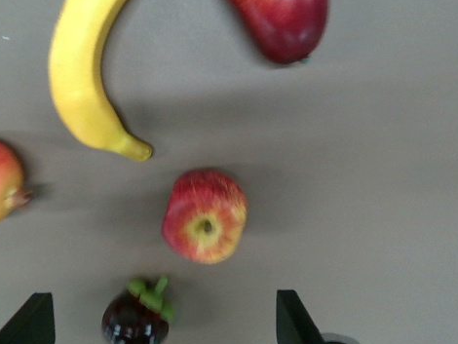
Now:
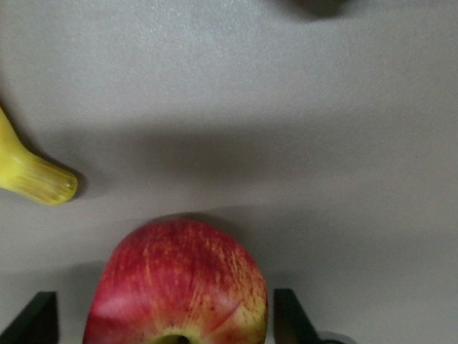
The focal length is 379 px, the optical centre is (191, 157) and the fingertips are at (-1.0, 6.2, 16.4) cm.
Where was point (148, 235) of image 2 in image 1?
[191, 176]
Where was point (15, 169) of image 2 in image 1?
[123, 143]
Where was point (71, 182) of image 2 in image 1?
[149, 149]
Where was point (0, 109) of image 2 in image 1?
[115, 113]
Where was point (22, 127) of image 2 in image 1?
[123, 121]
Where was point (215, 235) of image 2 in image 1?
[223, 177]
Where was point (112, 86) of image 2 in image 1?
[169, 99]
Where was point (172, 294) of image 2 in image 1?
[205, 200]
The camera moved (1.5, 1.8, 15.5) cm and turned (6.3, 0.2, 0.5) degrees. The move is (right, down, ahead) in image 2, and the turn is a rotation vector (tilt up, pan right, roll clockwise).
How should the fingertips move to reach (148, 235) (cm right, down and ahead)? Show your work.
In image 1: (191, 176)
Lens distortion: small
Corrected for the turn = (191, 176) rotated by (-6.3, -0.2, -0.5) degrees = (190, 218)
Disparity in x = 190 − 148 = 42 px
Pixels from centre = 190 − 191 = -1 px
Depth = (focal length × move right − pixels from centre × move ahead) / disparity = (379 × 1.5 − (-1) × 15.5) / 42 = (568.5 − (-15.5)) / 42 = 584 / 42 = 13.9 cm
Right of the camera = (x − centre x) × depth / focal length = (148 − 191) × 13.9 / 379 = -1.6 cm
Down from the camera = (y − centre y) × depth / focal length = (235 − 157) × 13.9 / 379 = 2.9 cm
Offset = (right, down, depth) − fingertips = (-1.6, 2.9, 13.9) − (-1.0, 6.2, 16.4) = (-0.6, -3.3, -2.5) cm
Is that point where the fingertips would close? no
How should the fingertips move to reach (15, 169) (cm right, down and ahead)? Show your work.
In image 1: (123, 143)
Lens distortion: small
Corrected for the turn = (123, 143) rotated by (-6.3, -0.2, -0.5) degrees = (122, 185)
Disparity in x = 122 − 15 = 107 px
Pixels from centre = 122 − 191 = -69 px
Depth = (focal length × move right − pixels from centre × move ahead) / disparity = (379 × 1.5 − (-69) × 15.5) / 107 = (568.5 − (-1069.5)) / 107 = 1638 / 107 = 15.3 cm
Right of the camera = (x − centre x) × depth / focal length = (15 − 191) × 15.3 / 379 = -7.1 cm
Down from the camera = (y − centre y) × depth / focal length = (169 − 157) × 15.3 / 379 = 0.5 cm
Offset = (right, down, depth) − fingertips = (-7.1, 0.5, 15.3) − (-1.0, 6.2, 16.4) = (-6.1, -5.7, -1.1) cm
Is that point where the fingertips would close? no
